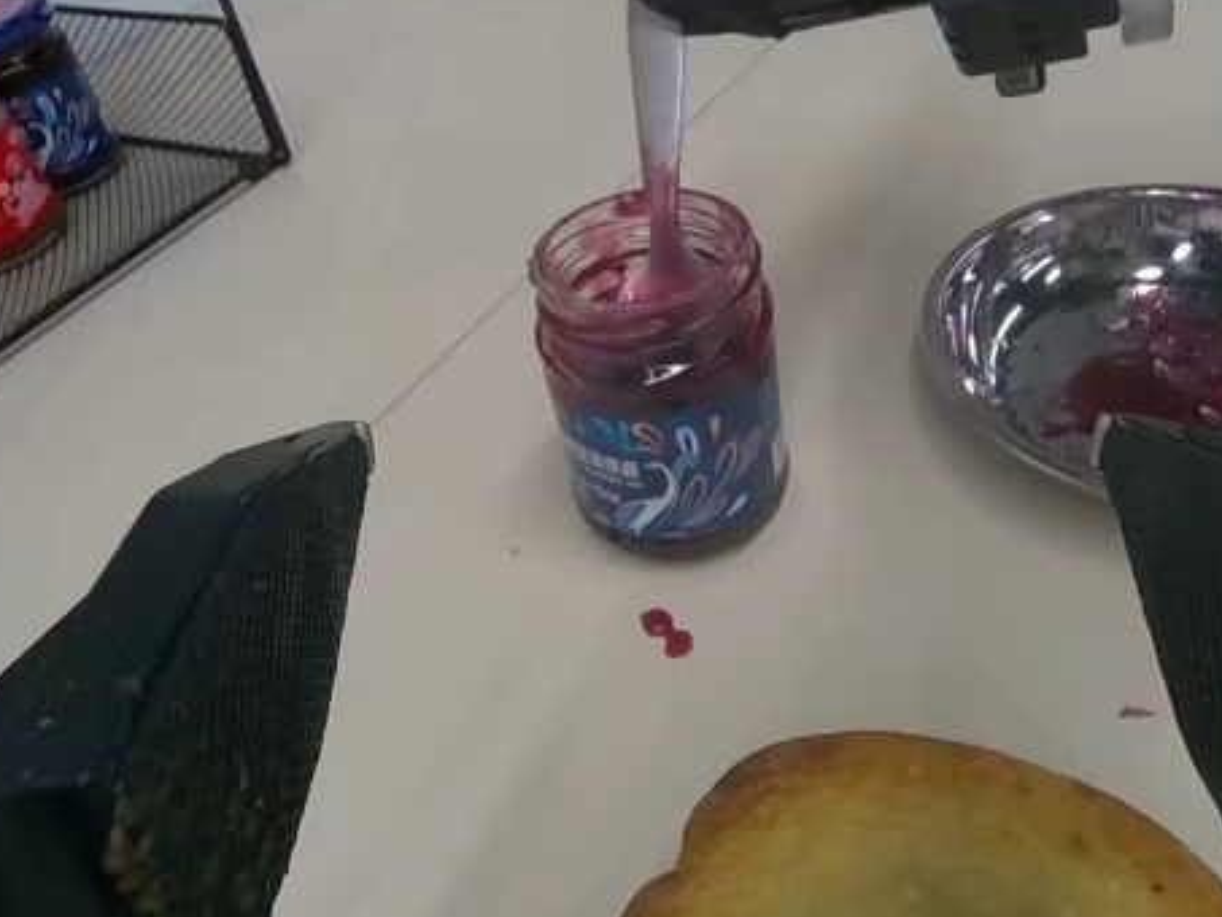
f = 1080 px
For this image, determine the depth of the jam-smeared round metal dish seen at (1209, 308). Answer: It's roughly 30.6 cm from the lens.
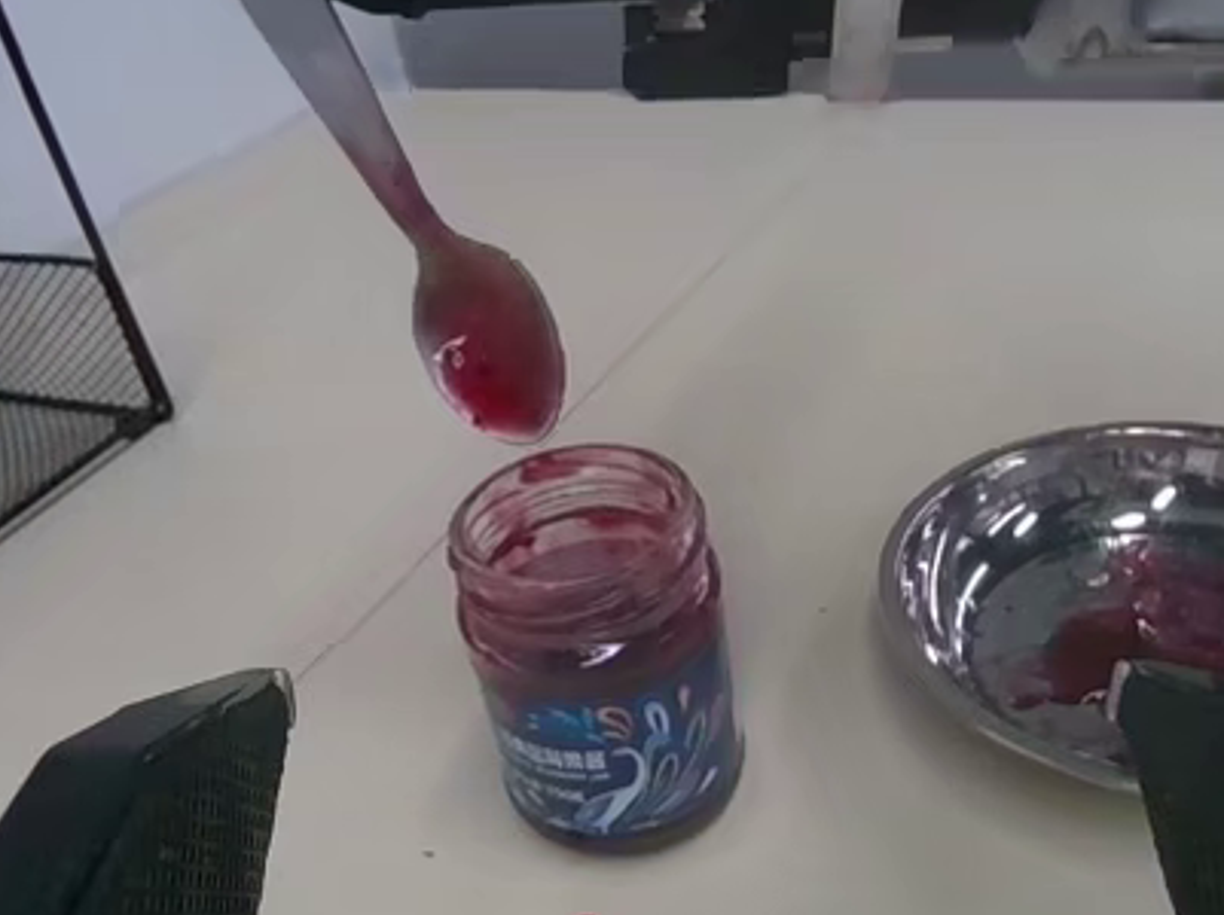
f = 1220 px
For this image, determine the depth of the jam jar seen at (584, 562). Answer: It's roughly 25.0 cm from the lens.
